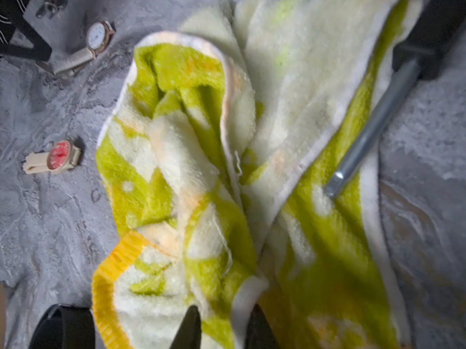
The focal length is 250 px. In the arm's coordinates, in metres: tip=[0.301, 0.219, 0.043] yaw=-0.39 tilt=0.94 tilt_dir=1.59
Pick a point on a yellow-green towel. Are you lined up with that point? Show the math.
Yellow-green towel: at (186, 132)
Where the gripper would land if it went straight down: (225, 320)
Offset right in the picture ≈ -0.027 m
Offset up in the picture ≈ 0.085 m
Picture right, in the arm's axes = (cos(yaw), sin(yaw)) = (cos(-0.39), sin(-0.39)) = (0.925, -0.380)
Picture up, in the arm's axes = (-sin(yaw), cos(yaw)) = (0.380, 0.925)
Move = offset right * picture right + offset up * picture up = -0.027 * (0.925, -0.380) + 0.085 * (0.380, 0.925) = (0.007, 0.089) m
Target = tip + move = (0.301, 0.219) + (0.007, 0.089) = (0.308, 0.308) m
Length of the move = sqrt(0.007^2 + 0.089^2) = 0.089 m
Lined up (within 0.02 m)? 0.089 >= 0.02, so no
